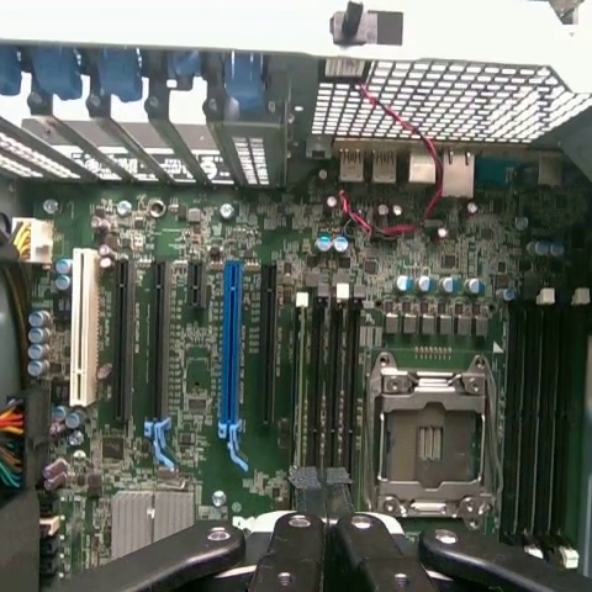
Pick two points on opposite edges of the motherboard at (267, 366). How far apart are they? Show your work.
True size ≈ 30.2 cm
Opposite edges: (43, 381), (562, 347)
Apparent size = √((562 - 43)² + (381 - 347)²) = 520 px
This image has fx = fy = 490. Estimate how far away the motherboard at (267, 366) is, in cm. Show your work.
Distance from the camera = focal length · true size / apparent size = 490 · 30.2 / 520 = 28.5 cm
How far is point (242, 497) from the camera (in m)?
0.281
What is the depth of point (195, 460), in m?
0.280
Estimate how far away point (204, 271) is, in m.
0.273
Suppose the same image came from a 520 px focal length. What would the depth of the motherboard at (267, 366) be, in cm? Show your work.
Distance from the camera = focal length · true size / apparent size = 520 · 30.2 / 520 = 30.2 cm
